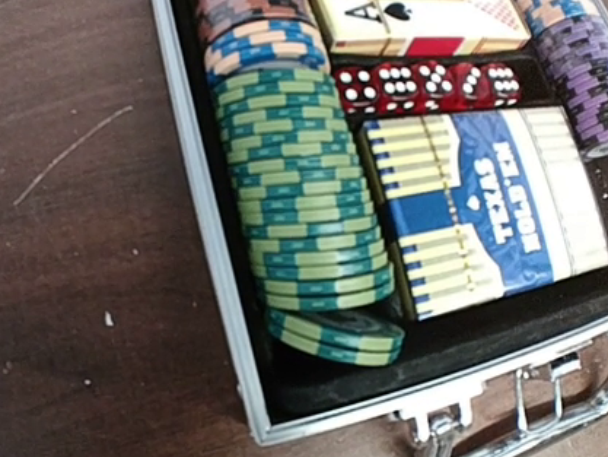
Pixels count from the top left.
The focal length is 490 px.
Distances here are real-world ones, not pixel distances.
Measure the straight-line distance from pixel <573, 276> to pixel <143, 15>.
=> 0.196 m.
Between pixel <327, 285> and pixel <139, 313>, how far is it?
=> 0.067 m.
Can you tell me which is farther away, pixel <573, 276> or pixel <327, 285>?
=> Pixel <573, 276>.
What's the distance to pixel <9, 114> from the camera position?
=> 0.160 m.
